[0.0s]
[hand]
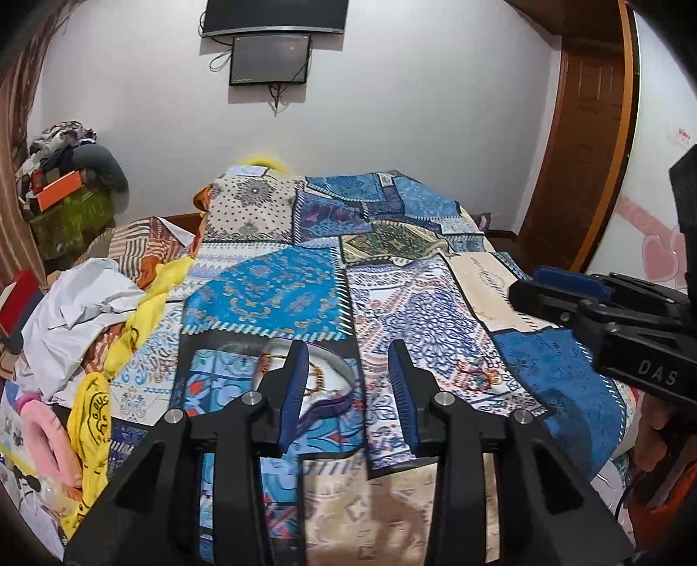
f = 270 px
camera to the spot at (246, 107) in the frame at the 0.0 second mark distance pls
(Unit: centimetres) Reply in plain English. About 112.2 centimetres from the camera.
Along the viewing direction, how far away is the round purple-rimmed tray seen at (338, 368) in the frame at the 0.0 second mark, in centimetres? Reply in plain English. Somewhere near 25.5 centimetres.
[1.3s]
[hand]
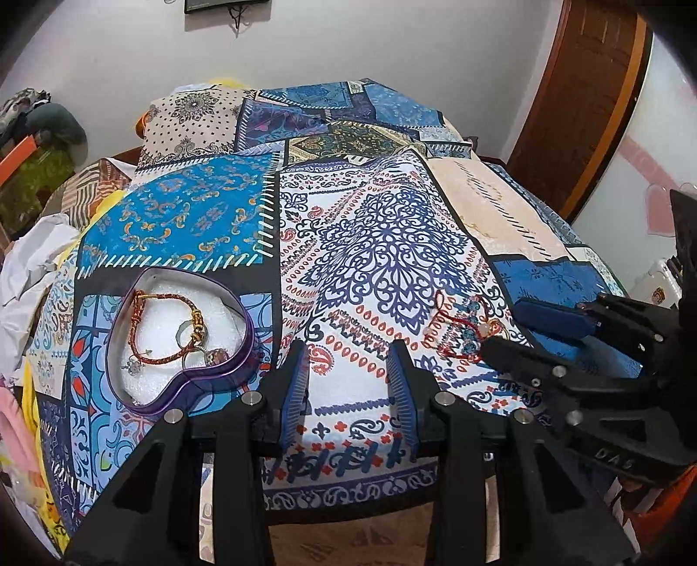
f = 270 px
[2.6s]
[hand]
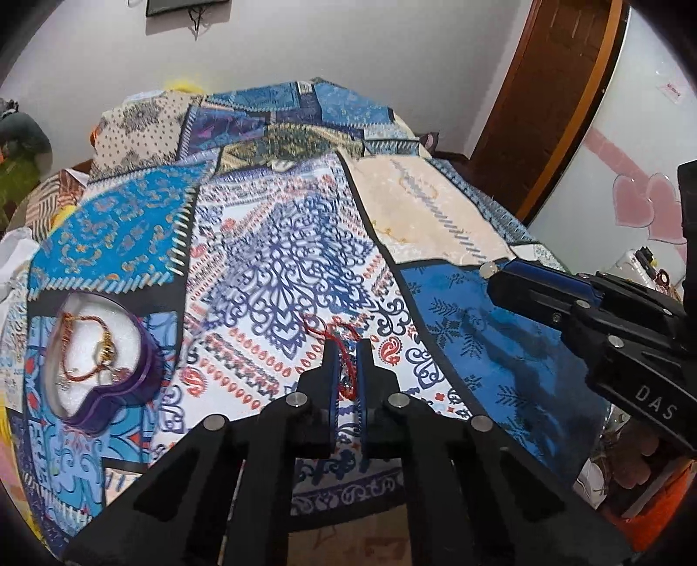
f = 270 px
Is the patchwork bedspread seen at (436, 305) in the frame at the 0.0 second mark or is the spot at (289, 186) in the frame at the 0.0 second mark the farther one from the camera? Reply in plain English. That's the spot at (289, 186) in the frame at the 0.0 second mark.
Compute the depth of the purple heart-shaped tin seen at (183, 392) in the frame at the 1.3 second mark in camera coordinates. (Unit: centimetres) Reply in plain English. It's 11.8 centimetres away.
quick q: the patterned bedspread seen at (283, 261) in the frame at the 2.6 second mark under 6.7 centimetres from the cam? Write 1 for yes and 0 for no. 0
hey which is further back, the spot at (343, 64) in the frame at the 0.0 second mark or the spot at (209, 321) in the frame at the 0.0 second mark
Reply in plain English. The spot at (343, 64) in the frame at the 0.0 second mark is more distant.
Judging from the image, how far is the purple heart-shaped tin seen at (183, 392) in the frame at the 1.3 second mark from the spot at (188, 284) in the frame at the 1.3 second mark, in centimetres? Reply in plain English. The distance is about 7.4 centimetres.
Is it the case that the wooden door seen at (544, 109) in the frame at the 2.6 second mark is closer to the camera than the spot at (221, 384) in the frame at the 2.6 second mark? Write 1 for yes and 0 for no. 0
